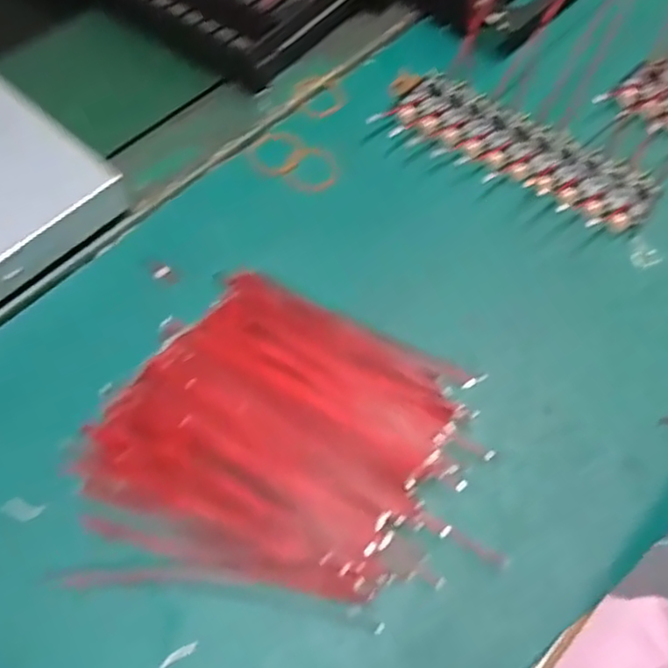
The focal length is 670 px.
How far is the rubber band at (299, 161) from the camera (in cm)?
39.7
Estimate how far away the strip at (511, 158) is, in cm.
40.0
